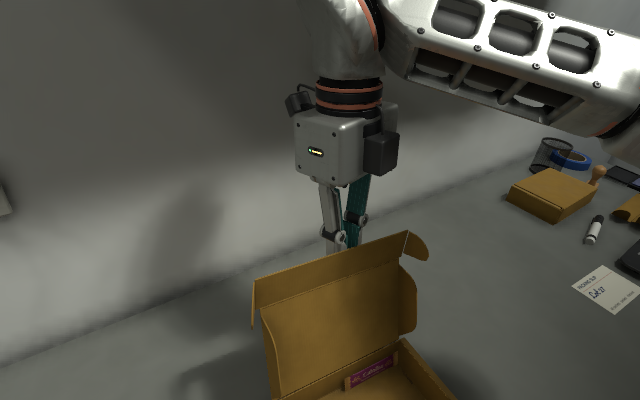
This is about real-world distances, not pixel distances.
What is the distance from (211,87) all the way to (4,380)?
44.6 cm

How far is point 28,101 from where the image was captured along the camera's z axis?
14.30 inches

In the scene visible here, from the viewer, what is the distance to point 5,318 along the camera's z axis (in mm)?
455

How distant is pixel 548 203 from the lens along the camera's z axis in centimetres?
85.6

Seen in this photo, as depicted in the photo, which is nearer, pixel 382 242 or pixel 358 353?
pixel 382 242

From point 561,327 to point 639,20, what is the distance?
1.210 m

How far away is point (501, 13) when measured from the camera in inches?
10.91

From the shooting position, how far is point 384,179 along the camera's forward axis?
79.3 centimetres

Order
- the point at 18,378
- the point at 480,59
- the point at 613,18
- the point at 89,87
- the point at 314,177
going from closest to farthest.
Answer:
the point at 480,59 → the point at 314,177 → the point at 89,87 → the point at 18,378 → the point at 613,18

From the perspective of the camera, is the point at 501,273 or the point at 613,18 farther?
the point at 613,18

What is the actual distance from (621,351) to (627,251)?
0.292m

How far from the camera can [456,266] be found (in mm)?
709

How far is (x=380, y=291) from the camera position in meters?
0.463

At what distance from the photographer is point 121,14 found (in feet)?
1.225

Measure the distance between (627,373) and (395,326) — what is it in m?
0.369

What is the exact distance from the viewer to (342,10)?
0.272 metres

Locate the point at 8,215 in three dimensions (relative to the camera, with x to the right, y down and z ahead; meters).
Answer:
(-0.342, 0.017, 0.402)

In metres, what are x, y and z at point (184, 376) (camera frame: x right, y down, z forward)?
(-0.177, 0.231, 0.479)

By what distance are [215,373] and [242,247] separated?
212 mm

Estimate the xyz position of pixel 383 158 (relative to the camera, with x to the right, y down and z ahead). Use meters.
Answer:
(0.058, -0.038, 0.334)

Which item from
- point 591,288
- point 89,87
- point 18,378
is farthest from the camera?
point 591,288

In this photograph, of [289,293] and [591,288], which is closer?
[289,293]

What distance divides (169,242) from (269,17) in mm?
344
